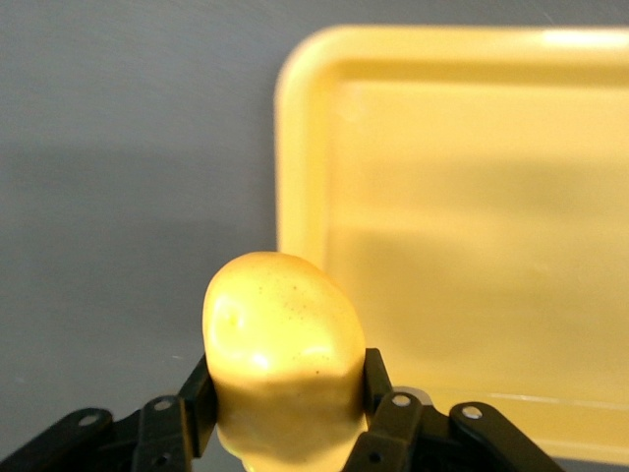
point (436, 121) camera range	22.0 cm.
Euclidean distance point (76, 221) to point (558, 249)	32.8 cm.
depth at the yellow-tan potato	12.7 cm.
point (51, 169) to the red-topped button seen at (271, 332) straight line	Red-topped button not visible.
